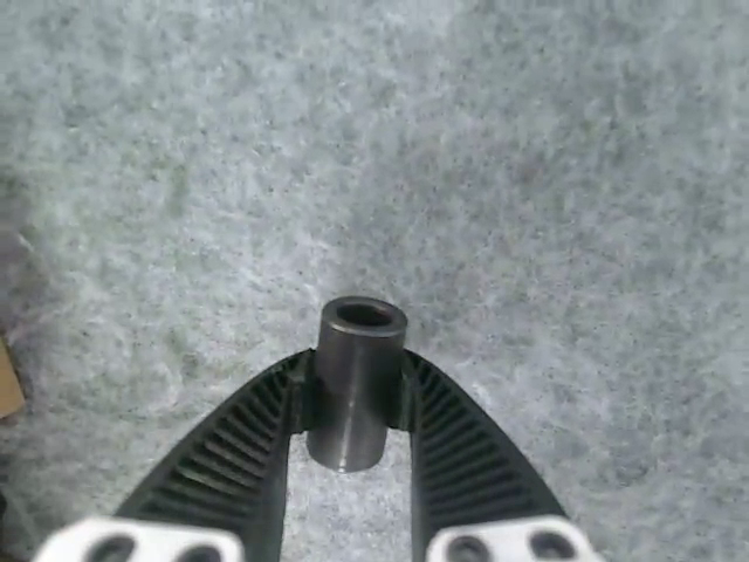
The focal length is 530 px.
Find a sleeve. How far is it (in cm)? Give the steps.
Location: (355, 405)
Edges: (345, 471), (365, 297)
Size in the image = √((365 - 345)² + (471 - 297)²) = 175 px
Real size ≈ 4.0 cm
Depth = focal length · real size / size in the image = 530 · 4.0 / 175 = 12.1 cm
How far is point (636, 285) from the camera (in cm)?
14.0
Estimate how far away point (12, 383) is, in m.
0.15
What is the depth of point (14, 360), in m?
0.15
